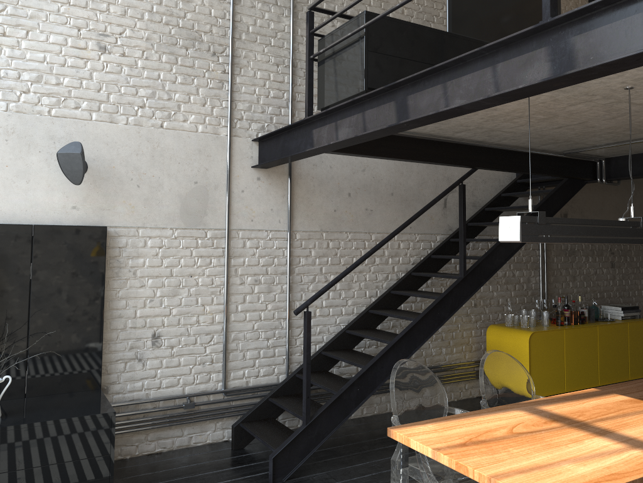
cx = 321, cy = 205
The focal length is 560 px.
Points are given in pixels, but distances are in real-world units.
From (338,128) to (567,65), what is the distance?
172cm

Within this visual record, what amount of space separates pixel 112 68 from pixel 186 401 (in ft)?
8.68

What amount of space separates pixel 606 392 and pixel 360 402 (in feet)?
5.42

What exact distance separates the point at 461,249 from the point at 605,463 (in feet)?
8.32

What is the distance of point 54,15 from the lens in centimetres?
407

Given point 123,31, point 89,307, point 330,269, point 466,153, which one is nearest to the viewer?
point 89,307

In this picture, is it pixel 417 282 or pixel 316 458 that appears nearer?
pixel 316 458

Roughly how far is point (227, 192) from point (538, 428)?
2922mm

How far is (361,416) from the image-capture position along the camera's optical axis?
17.0 ft

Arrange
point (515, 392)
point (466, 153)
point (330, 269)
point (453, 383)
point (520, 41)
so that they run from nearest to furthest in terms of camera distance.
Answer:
point (520, 41) < point (515, 392) < point (466, 153) < point (330, 269) < point (453, 383)

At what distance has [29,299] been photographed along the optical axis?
3.81 metres

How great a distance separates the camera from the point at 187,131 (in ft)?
14.8

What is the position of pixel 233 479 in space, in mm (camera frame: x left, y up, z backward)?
(599, -1872, -3799)

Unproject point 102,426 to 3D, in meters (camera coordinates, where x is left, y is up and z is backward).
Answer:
(1.35, -1.36, -3.43)

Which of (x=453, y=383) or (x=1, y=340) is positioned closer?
(x=1, y=340)

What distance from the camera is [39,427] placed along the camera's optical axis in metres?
3.26

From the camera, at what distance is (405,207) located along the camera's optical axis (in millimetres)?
5581

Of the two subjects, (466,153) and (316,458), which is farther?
(466,153)

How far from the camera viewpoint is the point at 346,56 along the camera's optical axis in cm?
366

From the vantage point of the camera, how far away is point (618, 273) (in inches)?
287

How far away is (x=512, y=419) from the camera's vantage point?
2.81 m

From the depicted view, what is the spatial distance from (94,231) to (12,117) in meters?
0.96

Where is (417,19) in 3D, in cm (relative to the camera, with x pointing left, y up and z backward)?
(-101, 194, -580)
